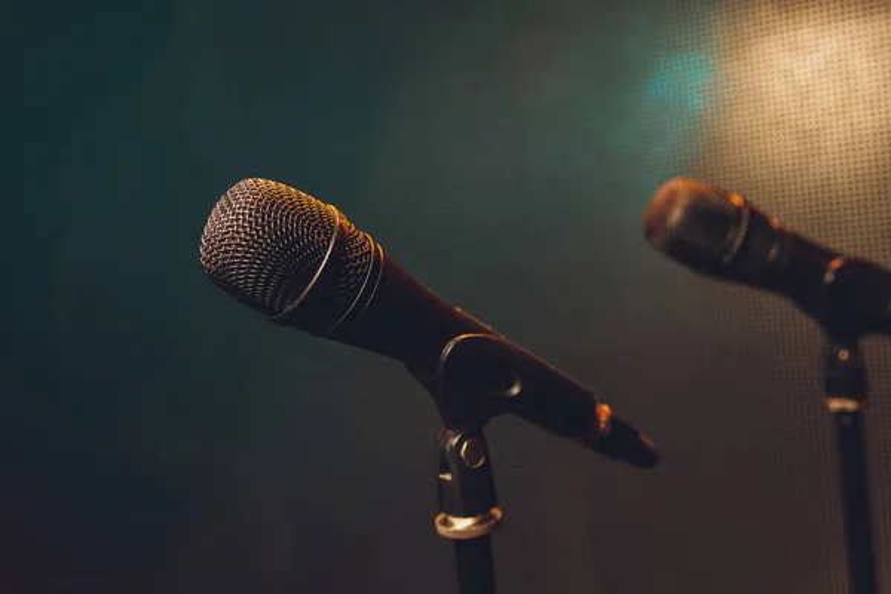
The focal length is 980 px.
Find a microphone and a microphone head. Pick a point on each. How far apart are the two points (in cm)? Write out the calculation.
Microphone: pixel (386, 308), depth ≈ 42.5 cm
Microphone head: pixel (288, 256), depth ≈ 41.5 cm
Gap across the image ≈ 4.7 cm
Depth gap = 42.5 - 41.5 = 1.0 cm
Distance = √(gap across the image² + depth gap²) = √(4.7² + 1.0²) = 4.8 cm
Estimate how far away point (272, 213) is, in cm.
42.0
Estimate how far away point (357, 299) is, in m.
0.420
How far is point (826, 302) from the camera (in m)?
0.444
